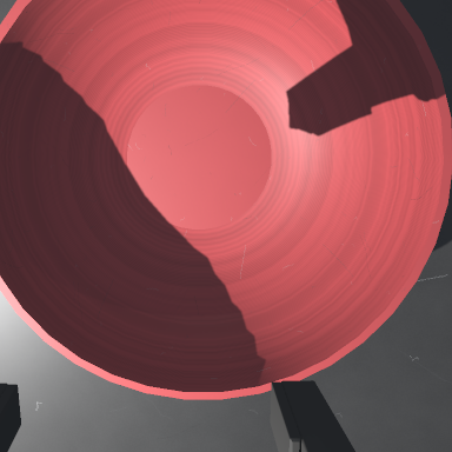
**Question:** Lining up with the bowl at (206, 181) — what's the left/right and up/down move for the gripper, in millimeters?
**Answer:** right 20 and up 38

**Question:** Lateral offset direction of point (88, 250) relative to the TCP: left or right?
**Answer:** left

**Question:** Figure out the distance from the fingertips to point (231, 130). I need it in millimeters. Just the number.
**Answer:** 132

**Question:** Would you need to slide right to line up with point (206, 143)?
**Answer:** yep

